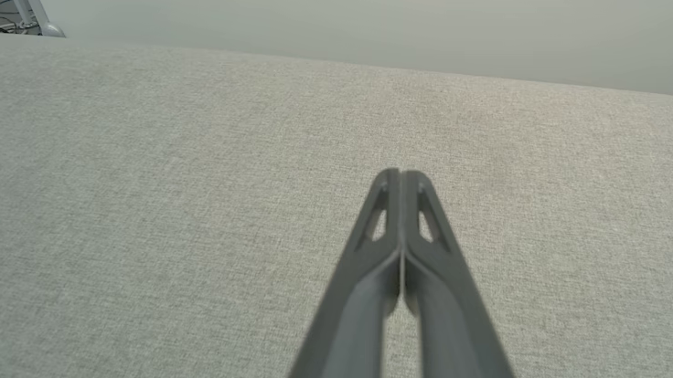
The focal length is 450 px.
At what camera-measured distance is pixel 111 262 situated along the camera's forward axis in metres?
0.273

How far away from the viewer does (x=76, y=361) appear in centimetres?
23.6

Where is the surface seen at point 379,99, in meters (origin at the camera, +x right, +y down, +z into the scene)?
(0.039, -0.080, 0.397)

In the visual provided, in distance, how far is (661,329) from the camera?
0.743 feet

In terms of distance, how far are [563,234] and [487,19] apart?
403mm

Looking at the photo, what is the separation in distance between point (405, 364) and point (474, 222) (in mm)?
102

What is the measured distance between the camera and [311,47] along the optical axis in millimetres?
697

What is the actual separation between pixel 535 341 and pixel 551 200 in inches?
4.23

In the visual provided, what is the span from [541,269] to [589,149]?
0.139 m

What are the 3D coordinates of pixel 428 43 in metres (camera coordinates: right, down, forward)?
(0.134, -0.213, 0.627)

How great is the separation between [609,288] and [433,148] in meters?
0.151

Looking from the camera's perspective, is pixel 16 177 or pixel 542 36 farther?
pixel 542 36

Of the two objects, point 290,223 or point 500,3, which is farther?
point 500,3

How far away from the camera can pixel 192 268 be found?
26.7cm

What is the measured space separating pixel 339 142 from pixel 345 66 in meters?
0.148

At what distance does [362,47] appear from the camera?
66.7 cm

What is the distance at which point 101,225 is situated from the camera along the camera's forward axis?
293 millimetres

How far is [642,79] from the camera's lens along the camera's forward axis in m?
0.561

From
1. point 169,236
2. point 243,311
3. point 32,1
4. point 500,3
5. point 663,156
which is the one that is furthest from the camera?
point 32,1

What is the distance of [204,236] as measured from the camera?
0.282m

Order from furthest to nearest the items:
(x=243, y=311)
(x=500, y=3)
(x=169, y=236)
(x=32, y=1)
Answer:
(x=32, y=1), (x=500, y=3), (x=169, y=236), (x=243, y=311)

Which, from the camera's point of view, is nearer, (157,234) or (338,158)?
(157,234)

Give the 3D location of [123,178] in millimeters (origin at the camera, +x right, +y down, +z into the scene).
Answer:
(-144, -8, 323)
